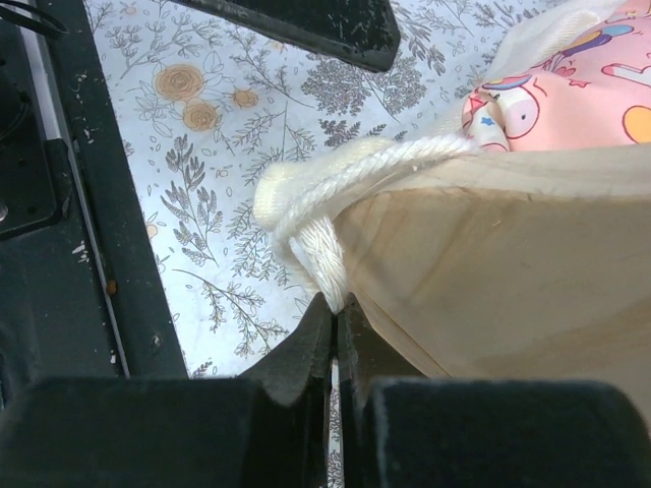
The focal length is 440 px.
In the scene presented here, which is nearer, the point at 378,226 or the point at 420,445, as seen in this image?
the point at 420,445

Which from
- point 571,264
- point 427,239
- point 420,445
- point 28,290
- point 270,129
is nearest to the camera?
point 420,445

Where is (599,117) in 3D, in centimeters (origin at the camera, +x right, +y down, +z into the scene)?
(7.9, -3.7, 12.4)

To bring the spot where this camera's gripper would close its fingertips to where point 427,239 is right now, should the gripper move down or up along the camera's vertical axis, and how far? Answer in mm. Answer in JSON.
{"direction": "up", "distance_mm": 21}

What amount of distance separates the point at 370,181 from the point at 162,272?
22.1 centimetres

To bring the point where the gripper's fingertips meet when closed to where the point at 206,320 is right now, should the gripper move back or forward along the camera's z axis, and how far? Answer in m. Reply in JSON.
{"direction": "forward", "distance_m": 0.133}

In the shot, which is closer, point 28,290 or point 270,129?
point 28,290

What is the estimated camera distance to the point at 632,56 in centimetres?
14.2

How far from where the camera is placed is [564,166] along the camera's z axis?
75 mm

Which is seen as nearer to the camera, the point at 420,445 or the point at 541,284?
the point at 420,445

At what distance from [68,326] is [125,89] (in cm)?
19.4

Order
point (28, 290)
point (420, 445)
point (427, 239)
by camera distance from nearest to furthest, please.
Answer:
point (420, 445)
point (427, 239)
point (28, 290)

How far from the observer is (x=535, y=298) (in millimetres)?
89

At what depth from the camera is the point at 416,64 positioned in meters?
0.389

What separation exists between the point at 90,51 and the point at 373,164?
372 millimetres

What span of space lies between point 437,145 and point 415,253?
0.093 feet

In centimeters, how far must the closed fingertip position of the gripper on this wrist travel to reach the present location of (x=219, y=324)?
15.4

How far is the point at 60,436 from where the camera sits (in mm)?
31

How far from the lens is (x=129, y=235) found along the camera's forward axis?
0.313 metres

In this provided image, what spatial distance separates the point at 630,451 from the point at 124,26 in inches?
17.87

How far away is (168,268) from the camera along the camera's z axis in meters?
0.295

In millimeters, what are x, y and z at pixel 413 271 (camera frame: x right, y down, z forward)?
(24, 8, 121)

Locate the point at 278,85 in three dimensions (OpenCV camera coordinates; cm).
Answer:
(-3.9, -13.1, 36.8)

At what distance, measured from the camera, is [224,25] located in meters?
0.395

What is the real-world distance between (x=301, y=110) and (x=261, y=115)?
0.032 m

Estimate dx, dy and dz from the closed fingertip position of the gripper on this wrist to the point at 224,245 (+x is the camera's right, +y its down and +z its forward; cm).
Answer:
(-7.3, -1.9, 15.6)

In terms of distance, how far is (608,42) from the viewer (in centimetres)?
15.2
